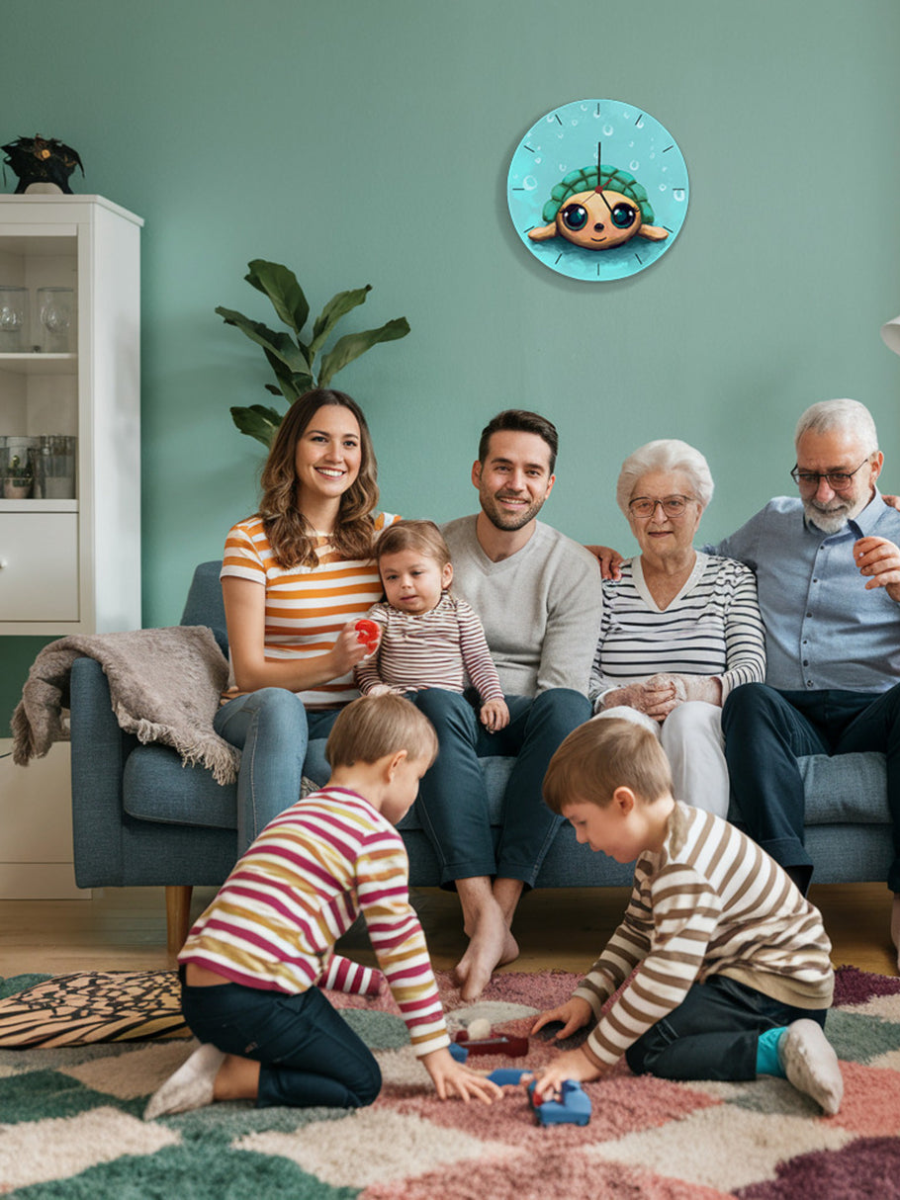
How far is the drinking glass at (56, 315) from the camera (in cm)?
310.9
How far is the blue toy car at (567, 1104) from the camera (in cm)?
137.6
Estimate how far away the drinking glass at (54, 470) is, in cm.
305.1
